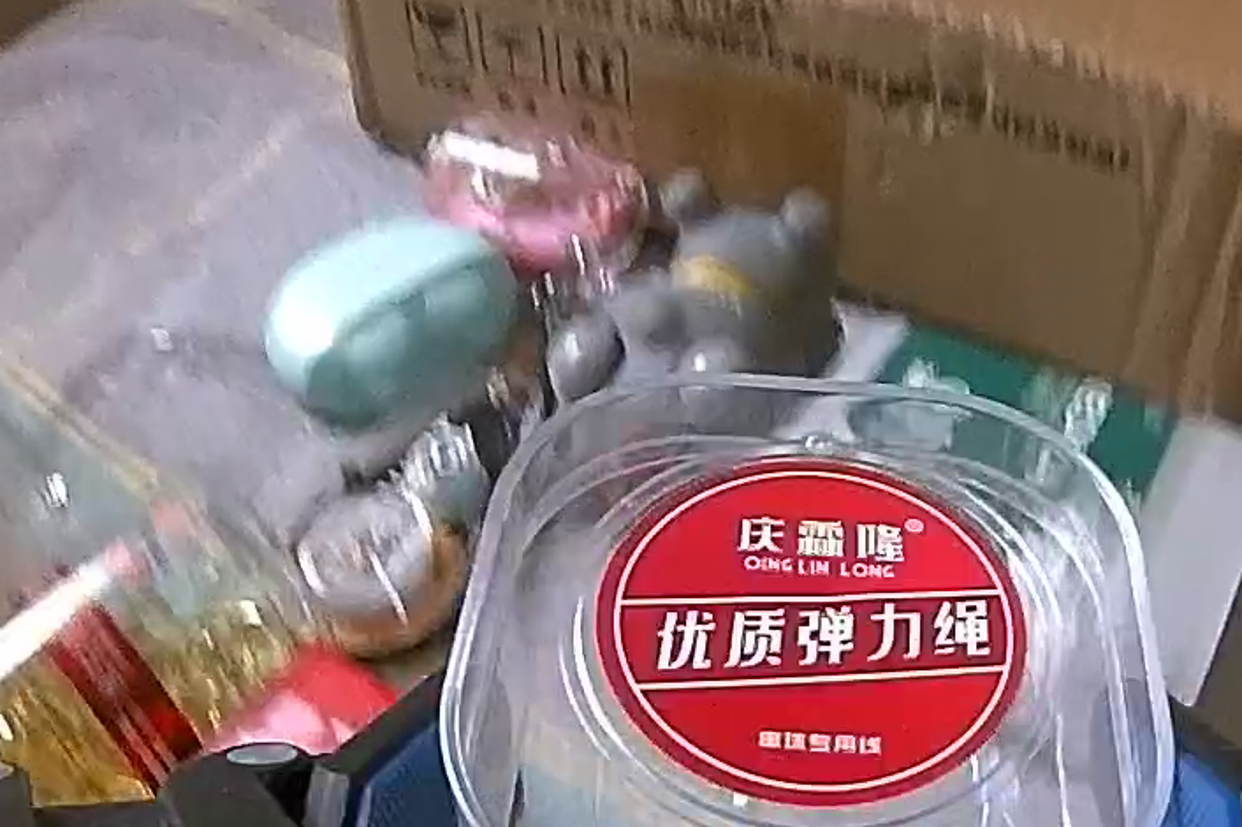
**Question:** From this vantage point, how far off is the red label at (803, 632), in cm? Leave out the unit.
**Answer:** 12.3

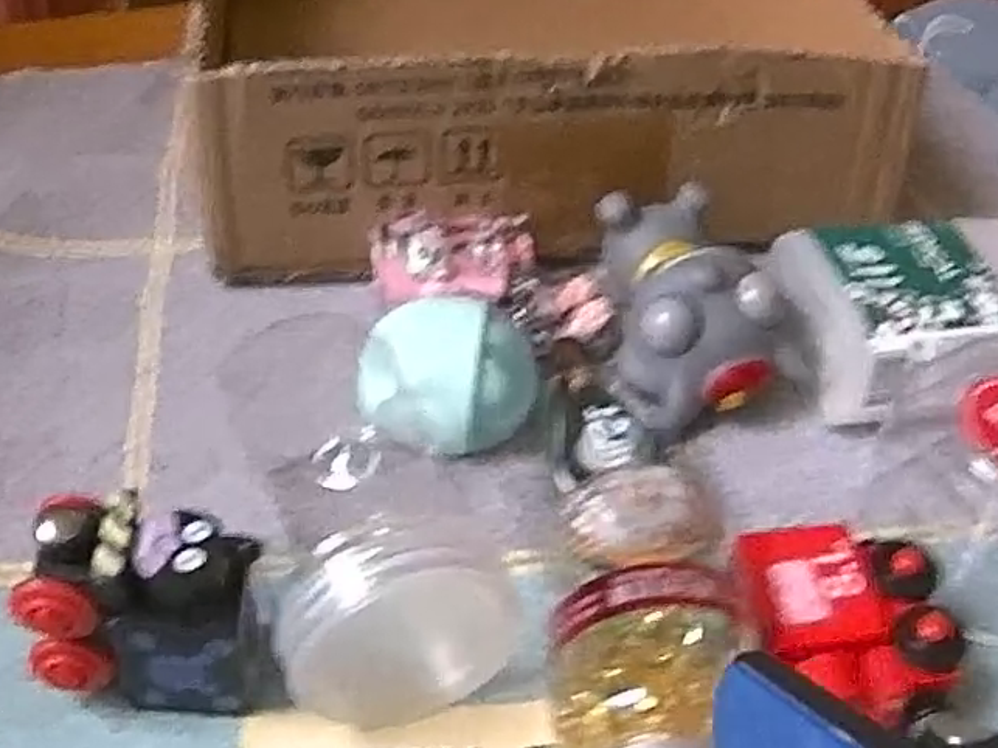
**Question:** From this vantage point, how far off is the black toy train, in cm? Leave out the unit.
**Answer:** 23.8

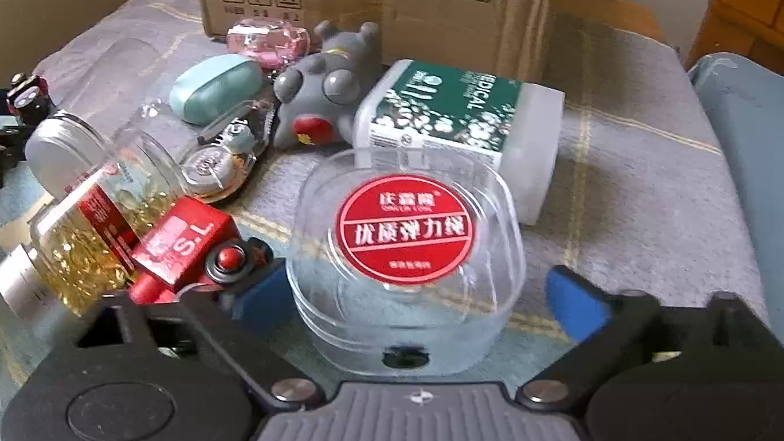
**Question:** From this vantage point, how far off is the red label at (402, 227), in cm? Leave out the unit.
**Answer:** 13.3

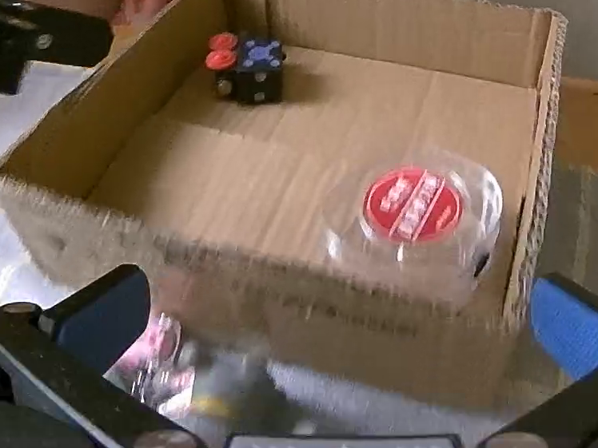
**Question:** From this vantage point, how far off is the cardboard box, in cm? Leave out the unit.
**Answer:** 34.1

